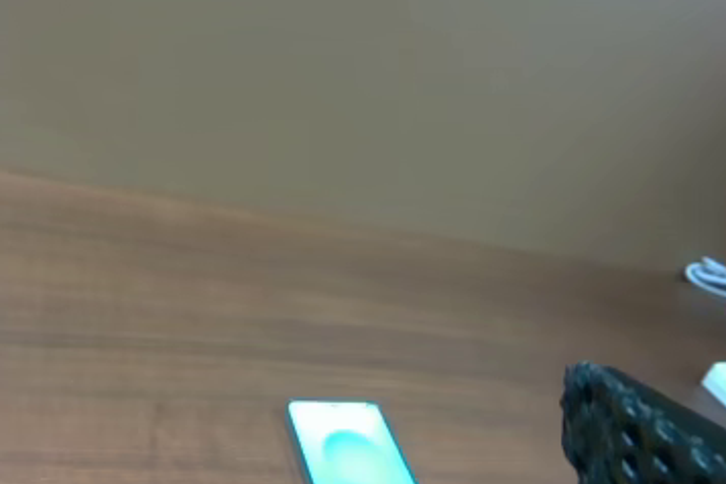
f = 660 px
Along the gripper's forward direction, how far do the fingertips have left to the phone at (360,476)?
7.9 in.

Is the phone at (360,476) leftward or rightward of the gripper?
Right.

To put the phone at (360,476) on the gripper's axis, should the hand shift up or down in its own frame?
Down.

